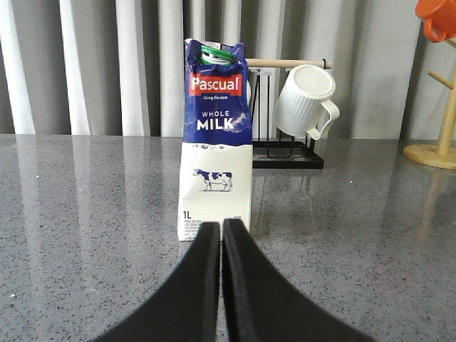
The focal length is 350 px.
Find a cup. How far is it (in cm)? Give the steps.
Pixel: (303, 103)
Opposite edges: (296, 136), (324, 70)
Apparent size = sqrt((324 - 296)^2 + (136 - 70)^2) = 72 px
Physical size: about 11.6 cm
Depth = focal length * physical size / apparent size = 350 * 11.6 / 72 = 56.4 cm
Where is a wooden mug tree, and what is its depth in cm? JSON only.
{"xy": [440, 156], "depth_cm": 66.0}
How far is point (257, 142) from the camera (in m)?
0.699
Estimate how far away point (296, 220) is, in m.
0.418
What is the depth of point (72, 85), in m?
0.725
